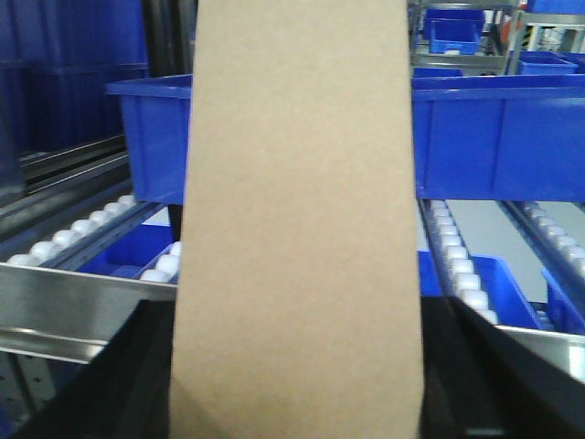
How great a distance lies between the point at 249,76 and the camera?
0.097 m

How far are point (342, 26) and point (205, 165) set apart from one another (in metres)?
0.041

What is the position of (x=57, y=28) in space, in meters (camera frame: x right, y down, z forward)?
(-0.528, -0.394, 1.021)

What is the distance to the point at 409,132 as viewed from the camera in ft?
0.300

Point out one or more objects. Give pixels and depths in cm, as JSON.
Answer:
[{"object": "cardboard box", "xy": [297, 230], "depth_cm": 9.1}, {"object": "steel shelf lip", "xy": [74, 306], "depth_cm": 44.1}]

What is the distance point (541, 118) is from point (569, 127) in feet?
0.132

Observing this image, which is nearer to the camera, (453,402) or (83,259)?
(453,402)

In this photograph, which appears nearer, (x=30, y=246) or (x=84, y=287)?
(x=84, y=287)

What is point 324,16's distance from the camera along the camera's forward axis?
0.317 feet

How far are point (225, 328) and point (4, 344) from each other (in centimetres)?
48.1

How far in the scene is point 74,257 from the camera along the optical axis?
56.2 cm

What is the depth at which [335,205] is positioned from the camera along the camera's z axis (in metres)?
0.091

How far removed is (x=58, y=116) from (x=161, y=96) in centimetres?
51.5

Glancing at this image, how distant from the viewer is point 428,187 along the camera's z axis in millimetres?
720

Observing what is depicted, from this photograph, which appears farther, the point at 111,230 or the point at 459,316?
the point at 111,230

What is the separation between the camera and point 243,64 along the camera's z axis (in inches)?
3.83

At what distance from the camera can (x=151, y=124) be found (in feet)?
2.144

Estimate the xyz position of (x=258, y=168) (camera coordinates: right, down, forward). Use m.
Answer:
(-0.007, -0.007, 0.094)
